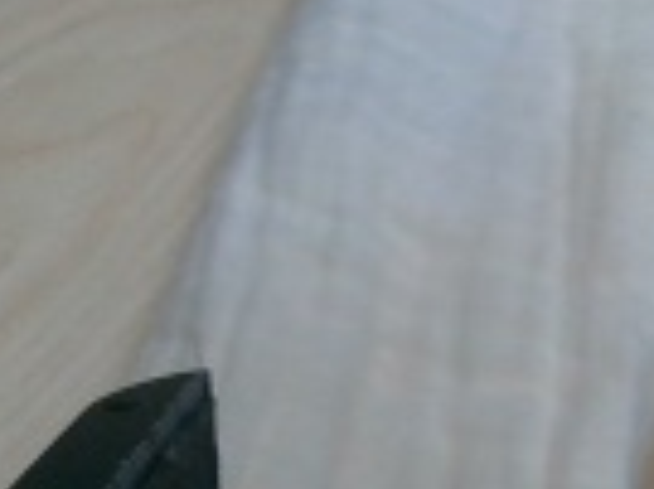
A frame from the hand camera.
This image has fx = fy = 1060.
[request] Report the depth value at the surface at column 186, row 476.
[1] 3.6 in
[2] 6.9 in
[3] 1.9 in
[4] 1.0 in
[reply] [1]
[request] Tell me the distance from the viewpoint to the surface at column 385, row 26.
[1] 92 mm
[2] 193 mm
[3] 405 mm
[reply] [2]
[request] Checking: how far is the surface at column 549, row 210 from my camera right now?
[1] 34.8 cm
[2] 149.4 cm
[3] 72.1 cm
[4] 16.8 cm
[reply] [4]
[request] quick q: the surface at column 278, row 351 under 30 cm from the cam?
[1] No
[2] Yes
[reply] [2]
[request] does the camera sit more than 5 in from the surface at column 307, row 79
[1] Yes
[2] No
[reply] [1]
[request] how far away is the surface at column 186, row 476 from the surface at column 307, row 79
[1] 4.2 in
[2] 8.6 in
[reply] [1]
